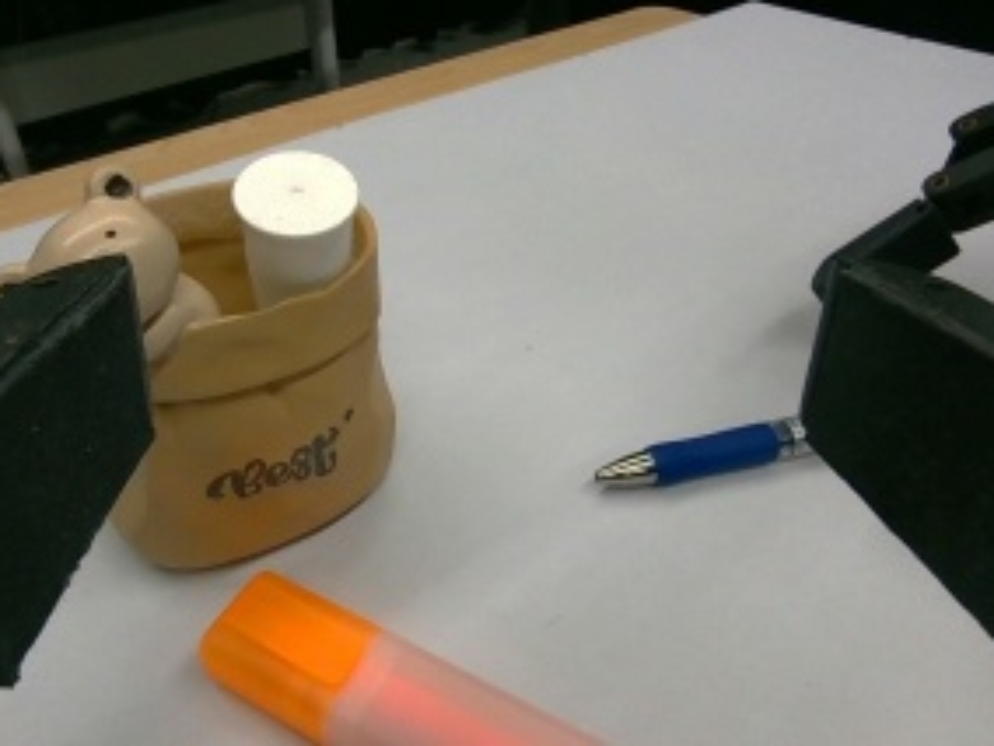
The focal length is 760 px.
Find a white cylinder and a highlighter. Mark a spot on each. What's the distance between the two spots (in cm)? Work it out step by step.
White cylinder: pixel (295, 222), depth ≈ 15.7 cm
Highlighter: pixel (383, 677), depth ≈ 16.2 cm
Difference across the image ≈ 9.8 cm
Depth difference = 16.2 − 15.7 = 0.5 cm
Distance = √(difference across the image² + depth difference²) = √(9.8² + 0.5²) = 9.8 cm
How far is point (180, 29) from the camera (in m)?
1.68
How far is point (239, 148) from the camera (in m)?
0.45
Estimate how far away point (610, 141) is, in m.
0.41
